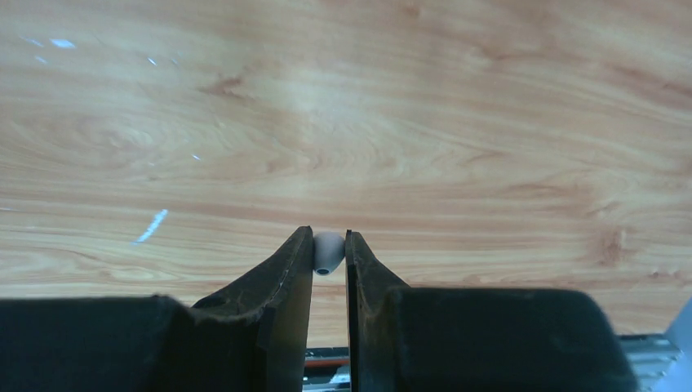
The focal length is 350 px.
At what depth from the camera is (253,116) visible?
20.0 cm

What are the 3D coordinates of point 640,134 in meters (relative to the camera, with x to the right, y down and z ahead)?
(0.233, -0.047, 0.271)

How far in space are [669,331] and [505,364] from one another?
2.009 feet

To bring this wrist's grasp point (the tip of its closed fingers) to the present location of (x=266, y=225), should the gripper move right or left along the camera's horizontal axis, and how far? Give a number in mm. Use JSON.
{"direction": "left", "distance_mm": 45}

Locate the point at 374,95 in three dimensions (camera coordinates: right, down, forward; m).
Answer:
(0.019, -0.059, 0.210)

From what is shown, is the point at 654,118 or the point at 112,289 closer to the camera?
the point at 112,289

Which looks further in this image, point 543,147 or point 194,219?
point 543,147

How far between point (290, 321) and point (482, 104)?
0.203 metres

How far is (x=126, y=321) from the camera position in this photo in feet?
0.105

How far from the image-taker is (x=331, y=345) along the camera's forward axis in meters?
0.299

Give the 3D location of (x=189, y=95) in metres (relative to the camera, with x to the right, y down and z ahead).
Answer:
(-0.082, -0.053, 0.188)

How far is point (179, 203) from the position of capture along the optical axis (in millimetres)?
213

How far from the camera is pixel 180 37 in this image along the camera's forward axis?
17.5cm

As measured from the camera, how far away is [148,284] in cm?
23.3

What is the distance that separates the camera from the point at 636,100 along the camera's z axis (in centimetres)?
25.5

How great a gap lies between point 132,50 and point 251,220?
0.115m

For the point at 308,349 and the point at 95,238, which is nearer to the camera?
the point at 95,238

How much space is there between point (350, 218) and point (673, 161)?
0.280 meters

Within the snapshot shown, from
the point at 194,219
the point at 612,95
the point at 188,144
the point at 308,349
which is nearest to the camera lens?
the point at 188,144

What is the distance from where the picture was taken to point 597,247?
320 millimetres

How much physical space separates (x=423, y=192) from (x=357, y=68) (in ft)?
0.324

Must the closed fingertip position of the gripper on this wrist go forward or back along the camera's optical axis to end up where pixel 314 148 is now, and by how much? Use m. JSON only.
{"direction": "forward", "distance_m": 0.067}

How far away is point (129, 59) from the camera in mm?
174

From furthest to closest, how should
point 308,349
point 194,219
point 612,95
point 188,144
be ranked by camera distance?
1. point 308,349
2. point 612,95
3. point 194,219
4. point 188,144

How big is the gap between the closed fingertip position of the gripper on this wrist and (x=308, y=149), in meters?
0.082

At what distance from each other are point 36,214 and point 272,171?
135mm

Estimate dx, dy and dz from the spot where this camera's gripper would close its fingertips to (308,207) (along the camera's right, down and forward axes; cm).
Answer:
(-1.7, -0.9, 8.5)
